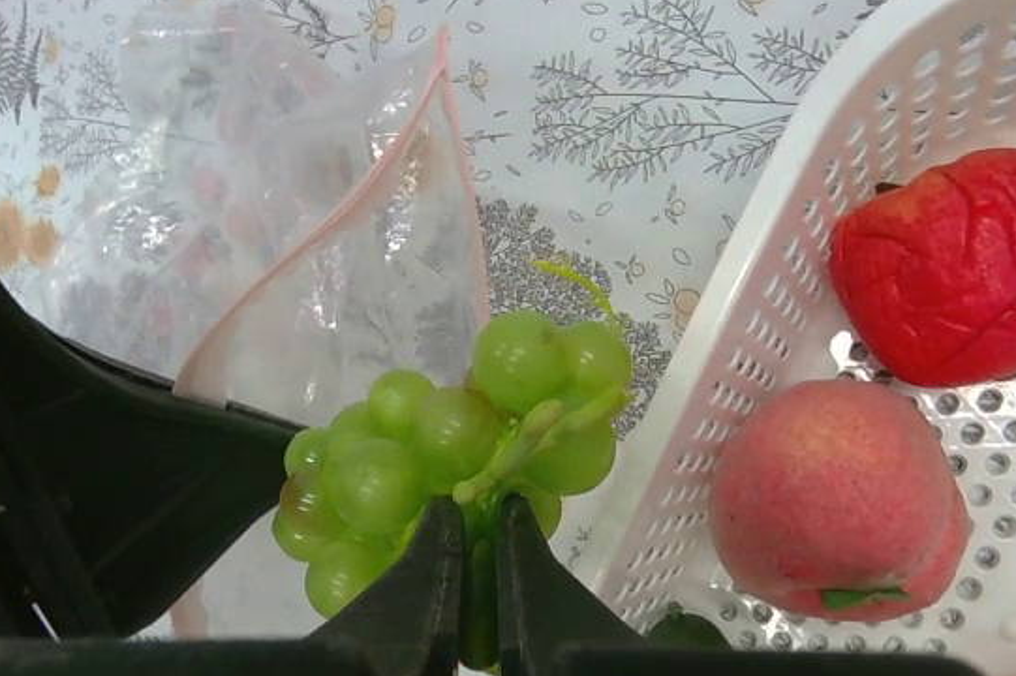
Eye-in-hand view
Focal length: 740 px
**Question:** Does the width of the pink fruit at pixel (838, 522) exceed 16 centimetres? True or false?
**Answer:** False

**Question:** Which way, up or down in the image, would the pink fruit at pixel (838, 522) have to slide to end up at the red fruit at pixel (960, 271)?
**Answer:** up

